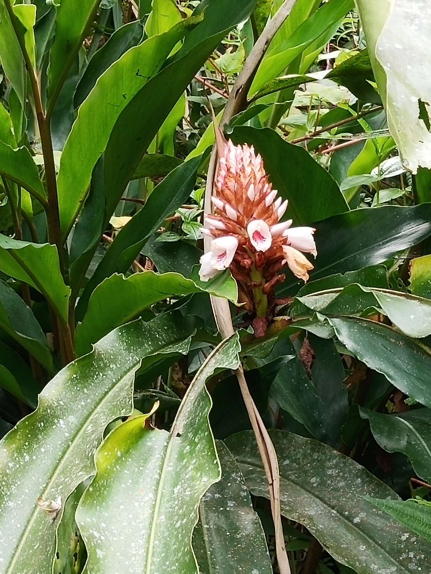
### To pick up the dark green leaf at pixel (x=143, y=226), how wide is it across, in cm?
6.7cm.

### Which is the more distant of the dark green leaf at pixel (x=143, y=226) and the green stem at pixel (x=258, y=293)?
The dark green leaf.

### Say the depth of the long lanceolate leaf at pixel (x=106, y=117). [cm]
85.4cm.

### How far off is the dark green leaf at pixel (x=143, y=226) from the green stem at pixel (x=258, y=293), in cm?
18.4cm.

